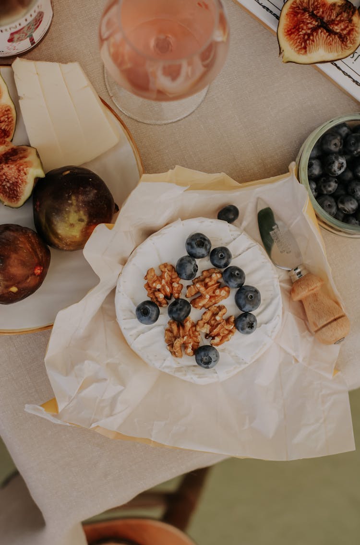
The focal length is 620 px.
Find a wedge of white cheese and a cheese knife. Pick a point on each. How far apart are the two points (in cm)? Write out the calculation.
Wedge of white cheese: pixel (62, 112), depth ≈ 42.1 cm
Cheese knife: pixel (302, 279), depth ≈ 42.4 cm
Gap in the image plane ≈ 20.0 cm
Depth gap = 42.4 - 42.1 = 0.3 cm
Distance = √(gap in the image plane² + depth gap²) = √(20.0² + 0.3²) = 20.0 cm
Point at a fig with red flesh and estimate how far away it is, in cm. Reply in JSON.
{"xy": [71, 207], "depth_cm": 39.6}
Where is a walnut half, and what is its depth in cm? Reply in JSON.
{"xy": [162, 284], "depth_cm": 40.9}
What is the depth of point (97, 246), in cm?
39.9
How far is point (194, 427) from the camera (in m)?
0.412
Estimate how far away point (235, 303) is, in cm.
42.2
